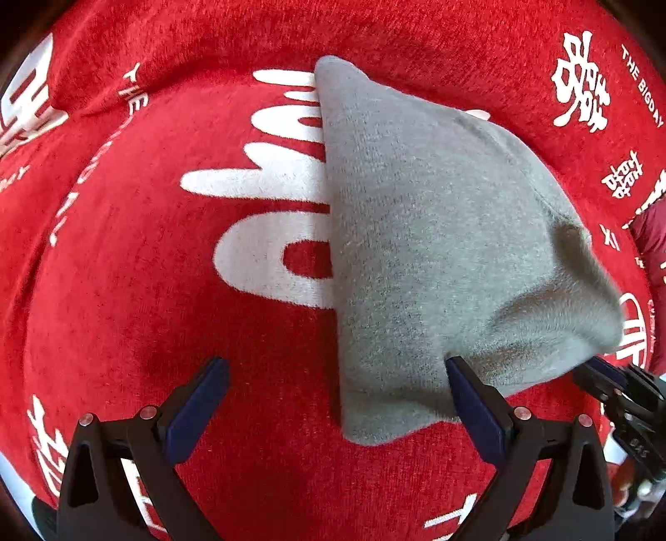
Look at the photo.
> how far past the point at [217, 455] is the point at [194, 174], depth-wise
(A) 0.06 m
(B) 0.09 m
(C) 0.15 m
(A)
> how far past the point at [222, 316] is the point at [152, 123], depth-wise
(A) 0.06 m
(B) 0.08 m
(A)
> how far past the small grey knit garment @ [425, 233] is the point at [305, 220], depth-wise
0.03 m
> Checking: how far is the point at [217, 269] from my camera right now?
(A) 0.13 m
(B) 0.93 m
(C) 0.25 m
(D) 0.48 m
(A)
